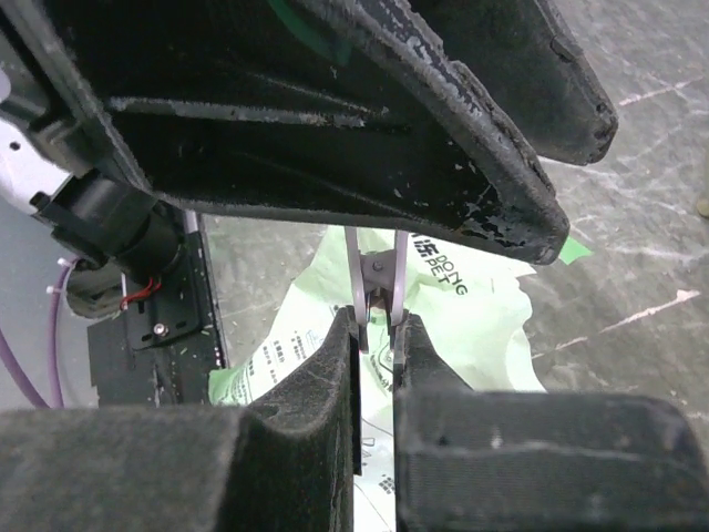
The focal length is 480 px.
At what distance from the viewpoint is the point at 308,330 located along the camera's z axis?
348 mm

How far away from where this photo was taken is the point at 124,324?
19.85 inches

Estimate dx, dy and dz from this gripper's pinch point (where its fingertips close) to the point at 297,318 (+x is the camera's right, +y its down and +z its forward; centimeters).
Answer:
(-5.1, 2.0, 20.7)

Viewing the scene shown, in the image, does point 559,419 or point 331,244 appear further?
point 331,244

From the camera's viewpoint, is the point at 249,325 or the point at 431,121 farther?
the point at 249,325

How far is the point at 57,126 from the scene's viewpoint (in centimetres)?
9.4

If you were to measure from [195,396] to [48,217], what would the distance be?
0.630 ft

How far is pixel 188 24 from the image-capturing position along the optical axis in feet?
0.270

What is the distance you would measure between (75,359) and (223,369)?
0.155 metres

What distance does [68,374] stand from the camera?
1.624 feet

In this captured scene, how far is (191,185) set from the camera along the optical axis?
101 millimetres

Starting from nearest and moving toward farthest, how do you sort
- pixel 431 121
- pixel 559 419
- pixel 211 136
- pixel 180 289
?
pixel 559 419 < pixel 431 121 < pixel 211 136 < pixel 180 289

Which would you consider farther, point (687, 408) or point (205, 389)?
point (205, 389)

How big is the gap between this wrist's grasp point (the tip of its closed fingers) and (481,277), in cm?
14.3

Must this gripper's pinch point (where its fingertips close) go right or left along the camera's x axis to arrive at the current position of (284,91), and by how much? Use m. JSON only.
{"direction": "left", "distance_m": 0.023}

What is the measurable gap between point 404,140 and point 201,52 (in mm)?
38

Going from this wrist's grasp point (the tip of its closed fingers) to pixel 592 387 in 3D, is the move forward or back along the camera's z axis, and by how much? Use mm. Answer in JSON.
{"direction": "forward", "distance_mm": 241}

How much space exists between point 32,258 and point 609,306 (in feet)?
1.988

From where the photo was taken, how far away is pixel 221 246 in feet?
1.740

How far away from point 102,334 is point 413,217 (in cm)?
49.3

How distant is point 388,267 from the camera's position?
0.142 metres

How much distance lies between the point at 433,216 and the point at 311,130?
0.091 feet

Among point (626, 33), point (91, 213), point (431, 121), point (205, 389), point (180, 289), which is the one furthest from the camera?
point (626, 33)

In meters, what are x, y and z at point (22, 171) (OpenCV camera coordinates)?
(-0.242, -0.070, 0.379)

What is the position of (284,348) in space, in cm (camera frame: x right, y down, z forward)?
(-4.9, 5.8, 34.8)

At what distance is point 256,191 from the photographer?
10.1cm

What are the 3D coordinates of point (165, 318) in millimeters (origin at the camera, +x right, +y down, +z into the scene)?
(-183, 52, 493)
